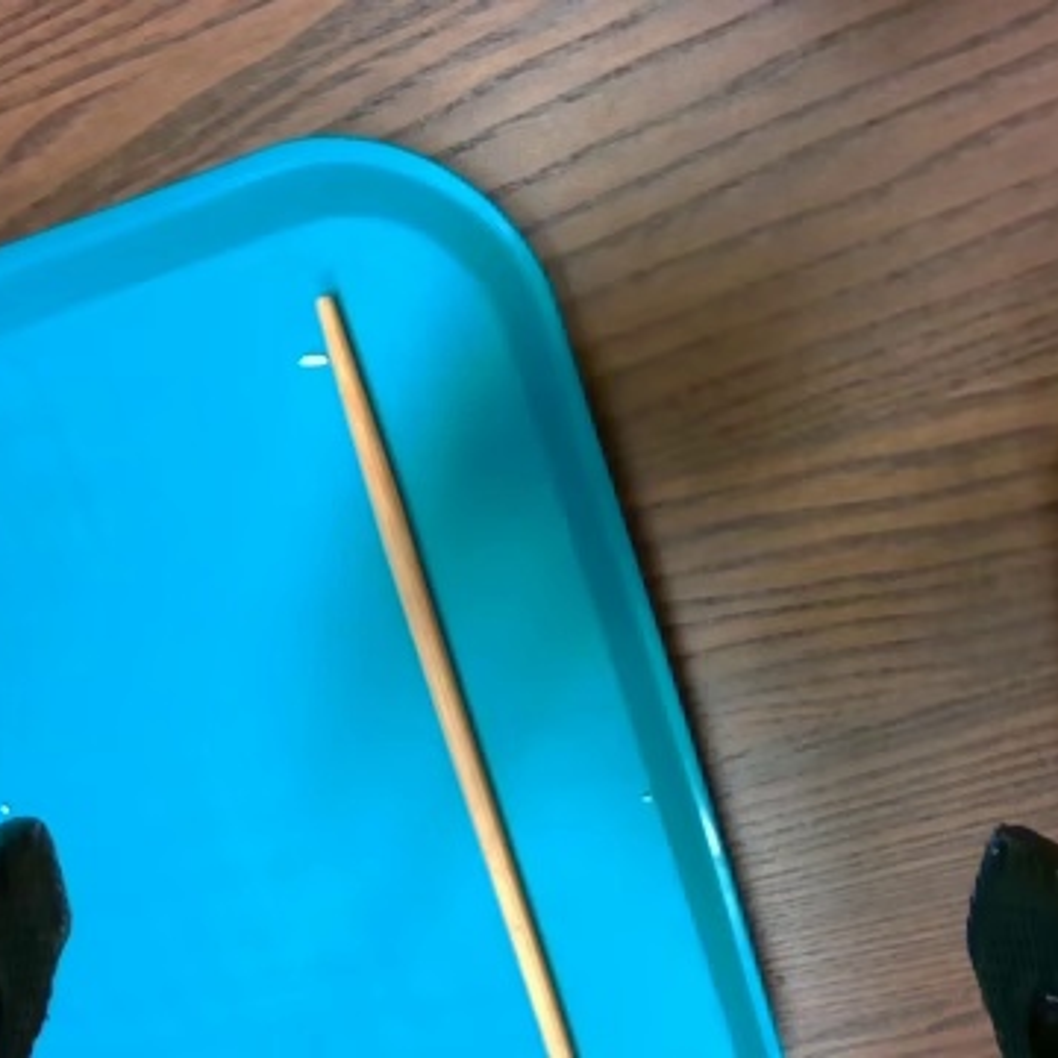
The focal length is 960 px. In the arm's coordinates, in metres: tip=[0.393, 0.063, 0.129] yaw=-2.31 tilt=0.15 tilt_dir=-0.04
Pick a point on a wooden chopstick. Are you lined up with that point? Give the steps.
Wooden chopstick: pixel (380, 480)
Going straight down, the gripper lands at: (569, 501)
Gap right in the picture ~ -0.044 m
Gap up in the picture ~ 0.003 m
Picture right, in the arm's axes = (cos(yaw), sin(yaw)) = (cos(-2.31), sin(-2.31)) = (-0.674, -0.739)
Picture up, in the arm's axes = (-sin(yaw), cos(yaw)) = (0.739, -0.674)
Move = gap right * picture right + gap up * picture up = -0.044 * (-0.674, -0.739) + 0.003 * (0.739, -0.674) = (0.032, 0.030) m
Goal = tip + move = (0.393, 0.063) + (0.032, 0.030) = (0.425, 0.093) m
Length of the move = sqrt(0.032**2 + 0.030**2) = 0.044 m
Lined up (within 0.02 m)? 0.044 >= 0.02, so no
